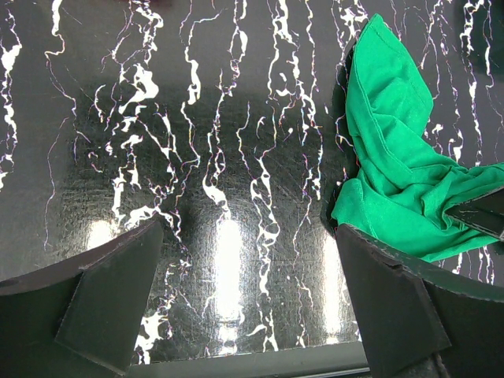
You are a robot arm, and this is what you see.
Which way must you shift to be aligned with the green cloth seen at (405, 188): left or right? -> Looks like right.
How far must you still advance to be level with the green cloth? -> 174mm or so.
